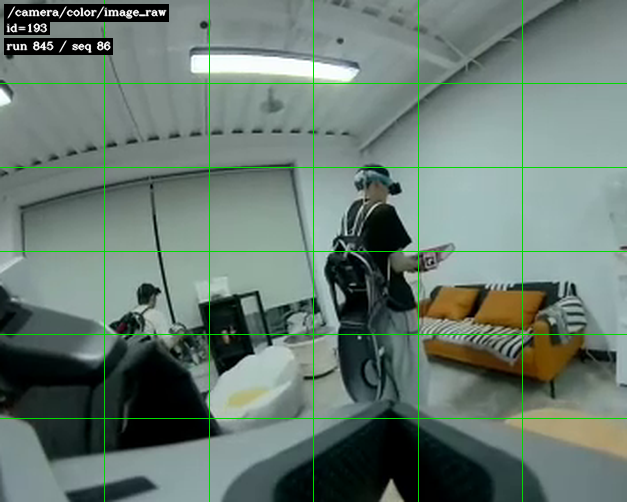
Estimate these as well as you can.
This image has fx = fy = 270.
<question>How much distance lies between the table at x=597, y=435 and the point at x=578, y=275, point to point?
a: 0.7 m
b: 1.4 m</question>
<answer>b</answer>
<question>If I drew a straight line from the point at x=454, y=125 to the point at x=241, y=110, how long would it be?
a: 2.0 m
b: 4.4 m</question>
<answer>a</answer>
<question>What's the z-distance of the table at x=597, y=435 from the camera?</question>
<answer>0.3 m</answer>
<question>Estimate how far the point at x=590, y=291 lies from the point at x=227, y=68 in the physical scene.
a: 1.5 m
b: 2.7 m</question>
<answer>b</answer>
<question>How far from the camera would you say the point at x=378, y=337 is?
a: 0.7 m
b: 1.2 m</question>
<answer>b</answer>
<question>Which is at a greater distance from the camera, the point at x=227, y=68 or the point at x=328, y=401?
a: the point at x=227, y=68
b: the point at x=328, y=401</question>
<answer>b</answer>
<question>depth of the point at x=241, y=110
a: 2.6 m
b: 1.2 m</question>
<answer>a</answer>
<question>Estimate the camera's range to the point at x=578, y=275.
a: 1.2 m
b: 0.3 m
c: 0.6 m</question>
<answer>a</answer>
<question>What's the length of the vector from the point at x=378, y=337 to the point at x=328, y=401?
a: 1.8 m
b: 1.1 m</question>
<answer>b</answer>
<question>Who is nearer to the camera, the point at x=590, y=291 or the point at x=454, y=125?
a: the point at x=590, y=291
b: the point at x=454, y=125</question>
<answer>a</answer>
